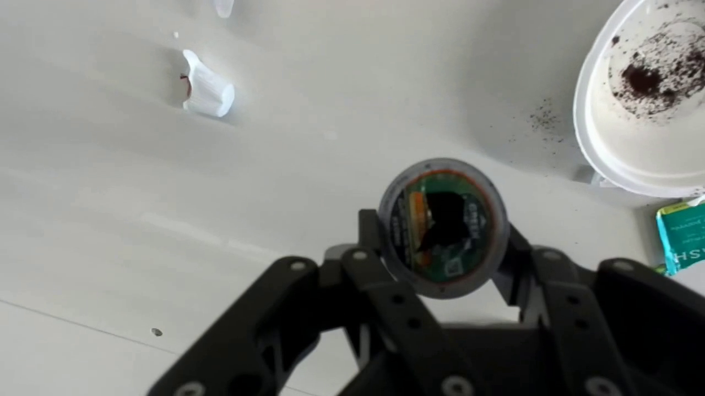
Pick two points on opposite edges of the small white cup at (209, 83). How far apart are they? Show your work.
True span ≈ 3.0 cm
Opposite edges: (189, 83), (231, 84)
Span in the image = √((231 - 189)² + (84 - 83)²) = 42 px
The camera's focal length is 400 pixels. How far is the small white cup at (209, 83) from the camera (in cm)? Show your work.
Depth = focal length × true span / span in the image = 400 × 3.0 / 42 = 28.6 cm
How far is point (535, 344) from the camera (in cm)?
9.2
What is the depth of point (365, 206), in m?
0.361
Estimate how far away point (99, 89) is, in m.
0.325
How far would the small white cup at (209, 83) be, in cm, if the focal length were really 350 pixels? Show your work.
Depth = focal length × true span / span in the image = 350 × 3.0 / 42 = 25.0 cm
